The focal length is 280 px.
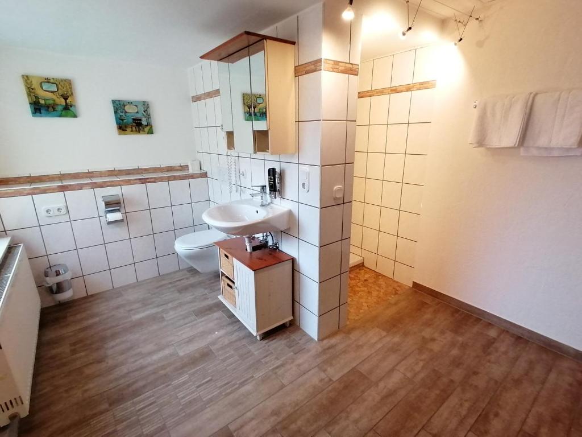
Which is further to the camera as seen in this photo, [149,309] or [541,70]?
[149,309]

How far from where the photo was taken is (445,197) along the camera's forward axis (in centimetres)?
231

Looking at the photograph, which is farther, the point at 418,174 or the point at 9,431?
the point at 418,174

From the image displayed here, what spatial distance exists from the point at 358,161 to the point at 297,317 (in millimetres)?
1732

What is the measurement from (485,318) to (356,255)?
1325 mm

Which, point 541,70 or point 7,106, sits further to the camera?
point 7,106

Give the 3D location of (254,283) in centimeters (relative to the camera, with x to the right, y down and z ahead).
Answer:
(-24, 44, 188)

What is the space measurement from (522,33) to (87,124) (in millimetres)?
3525

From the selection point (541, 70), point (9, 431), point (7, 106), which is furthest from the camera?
point (7, 106)

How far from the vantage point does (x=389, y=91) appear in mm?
2555

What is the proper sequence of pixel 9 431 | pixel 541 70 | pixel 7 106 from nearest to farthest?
pixel 9 431, pixel 541 70, pixel 7 106

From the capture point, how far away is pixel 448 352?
1.92 metres

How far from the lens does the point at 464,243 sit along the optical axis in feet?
7.41

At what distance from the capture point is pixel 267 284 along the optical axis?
76.7 inches

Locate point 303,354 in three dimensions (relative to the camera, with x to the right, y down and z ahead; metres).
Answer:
(0.09, 0.93, 1.91)

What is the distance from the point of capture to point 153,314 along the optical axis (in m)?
2.38

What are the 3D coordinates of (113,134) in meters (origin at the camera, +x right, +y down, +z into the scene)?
(-1.79, -0.85, 2.82)

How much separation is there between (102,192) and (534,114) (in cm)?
337

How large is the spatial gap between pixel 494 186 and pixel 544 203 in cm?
30

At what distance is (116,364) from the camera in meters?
1.86

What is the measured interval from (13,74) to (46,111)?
12.8 inches

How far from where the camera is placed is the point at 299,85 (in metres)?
1.75

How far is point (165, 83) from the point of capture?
9.82ft
